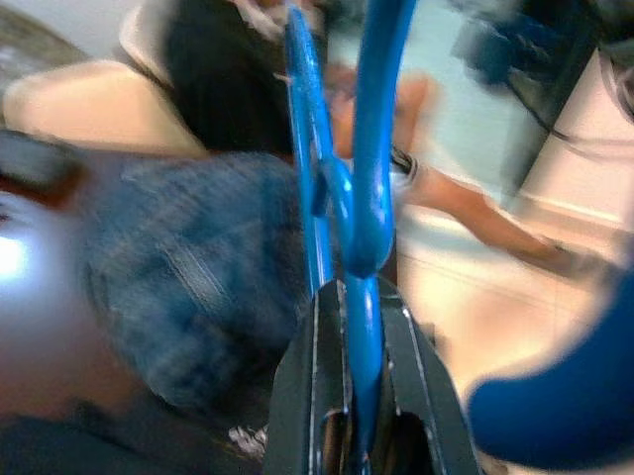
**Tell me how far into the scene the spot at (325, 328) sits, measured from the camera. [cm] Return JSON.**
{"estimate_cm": 8.0}

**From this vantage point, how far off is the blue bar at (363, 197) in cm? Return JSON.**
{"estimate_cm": 7.0}

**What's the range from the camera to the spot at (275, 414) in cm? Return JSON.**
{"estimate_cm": 6.9}

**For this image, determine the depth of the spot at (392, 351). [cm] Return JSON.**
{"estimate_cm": 7.4}

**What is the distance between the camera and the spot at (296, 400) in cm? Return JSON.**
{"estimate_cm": 6.8}

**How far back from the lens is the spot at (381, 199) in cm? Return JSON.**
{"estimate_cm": 7.0}

